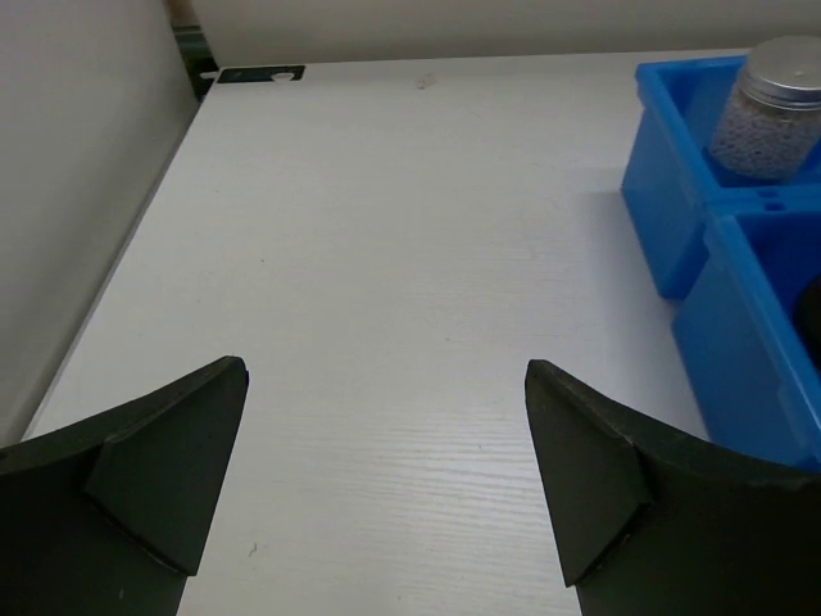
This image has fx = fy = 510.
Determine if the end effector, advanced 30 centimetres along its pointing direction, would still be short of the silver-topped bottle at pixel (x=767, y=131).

No.

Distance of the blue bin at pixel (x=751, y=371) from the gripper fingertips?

23.2 centimetres.

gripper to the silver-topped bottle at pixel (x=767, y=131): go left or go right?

Right.

